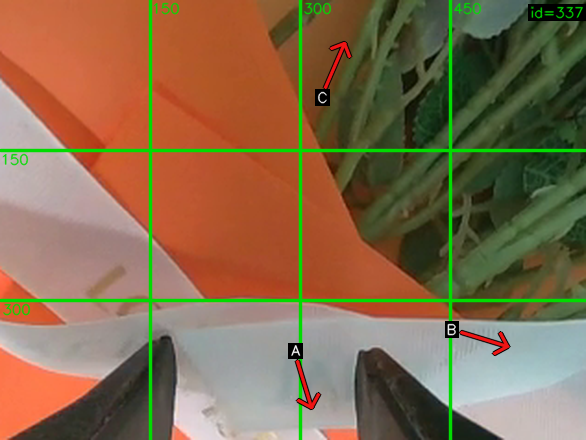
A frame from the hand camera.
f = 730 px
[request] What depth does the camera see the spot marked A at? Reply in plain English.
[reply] About 155 millimetres from the camera.
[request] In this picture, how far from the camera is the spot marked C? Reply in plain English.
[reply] It's roughly 166 millimetres from the lens.
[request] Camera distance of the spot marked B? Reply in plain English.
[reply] Roughly 156 millimetres.
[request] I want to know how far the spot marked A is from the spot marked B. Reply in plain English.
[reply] Straight line: 44 millimetres.
